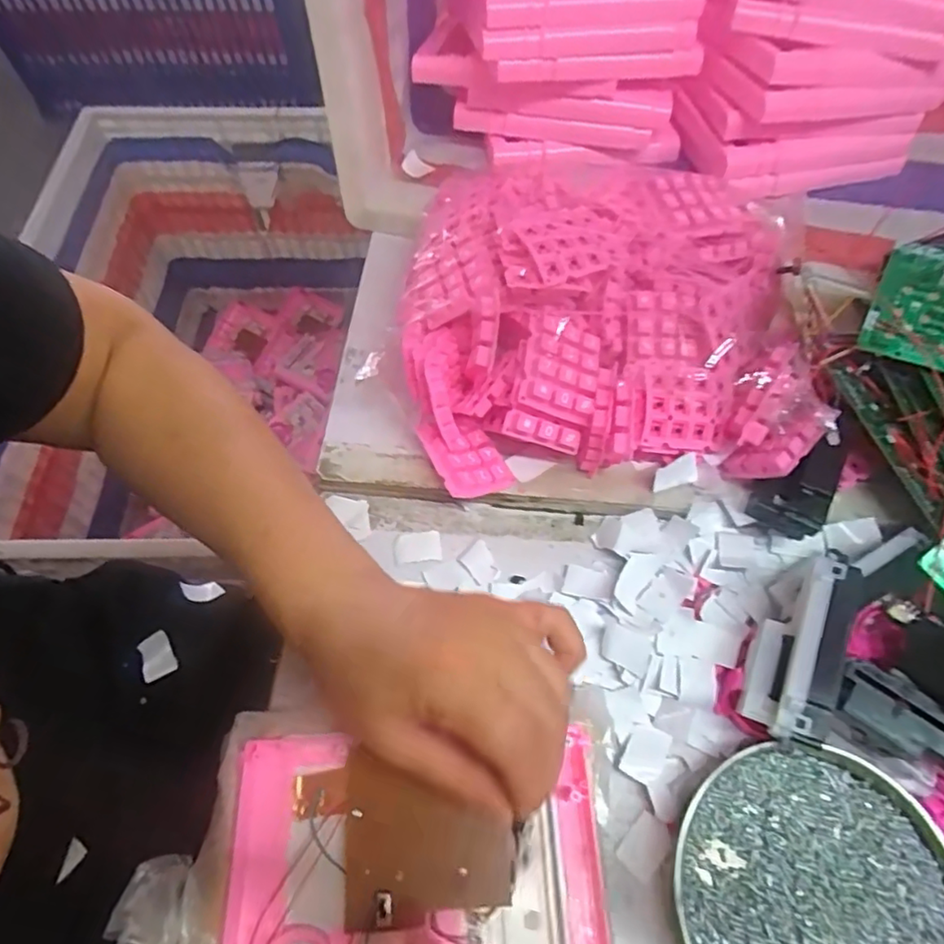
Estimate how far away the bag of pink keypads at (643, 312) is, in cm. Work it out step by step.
Opposite edges: (400, 352), (804, 352)
Physical size ≈ 26.1 cm
Apparent size = 804 - 400 = 404 px
Focal length ≈ 600 px
Distance = focal length · physical size / apparent size = 600 · 26.1 / 404 = 38.8 cm
